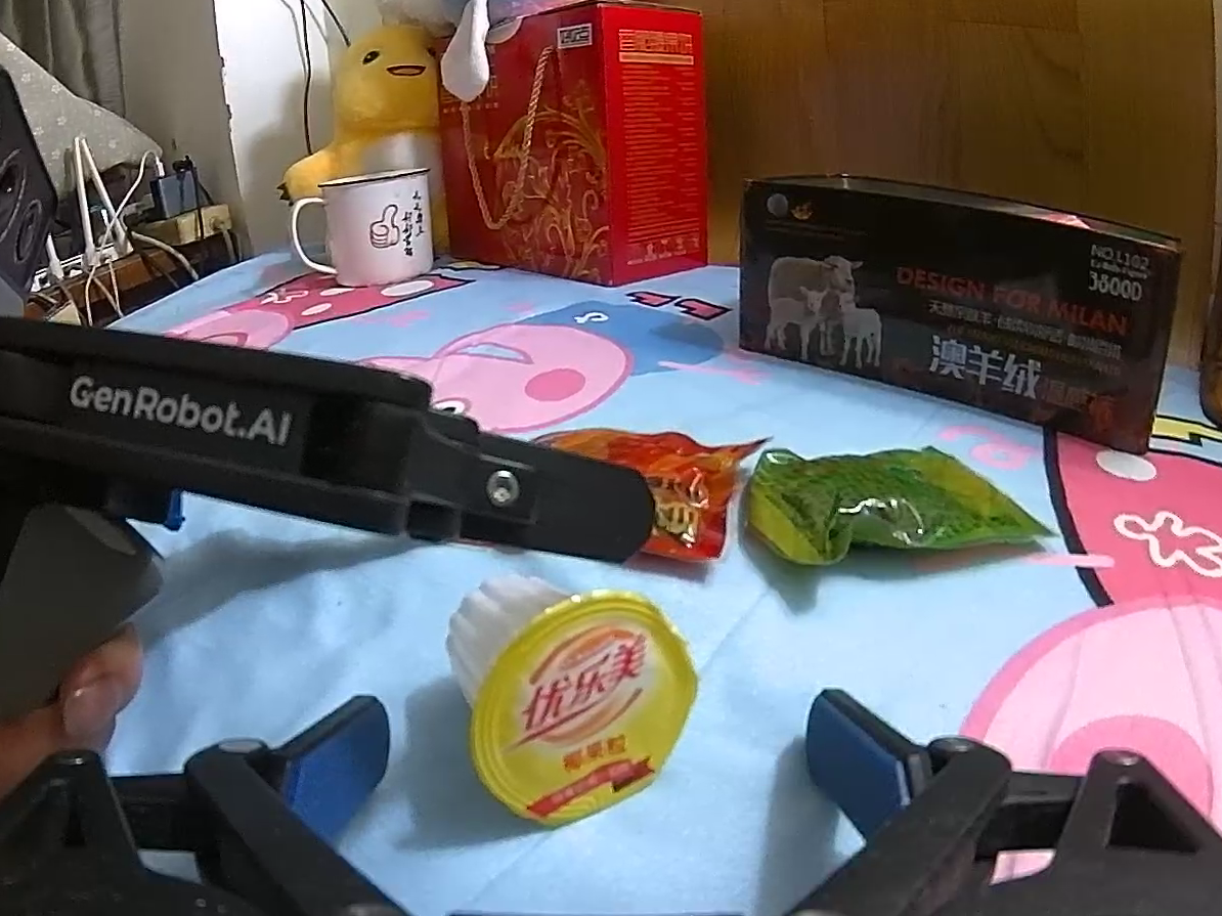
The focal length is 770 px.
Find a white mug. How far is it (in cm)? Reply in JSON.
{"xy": [377, 213], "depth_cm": 52.0}
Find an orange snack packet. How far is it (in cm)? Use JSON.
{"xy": [690, 476], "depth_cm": 22.7}
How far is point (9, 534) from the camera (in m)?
0.109
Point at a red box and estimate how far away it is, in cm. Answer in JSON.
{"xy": [593, 185], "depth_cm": 46.9}
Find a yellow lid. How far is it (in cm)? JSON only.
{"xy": [581, 707], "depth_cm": 12.0}
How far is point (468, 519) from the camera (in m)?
0.118
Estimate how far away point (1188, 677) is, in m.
0.146
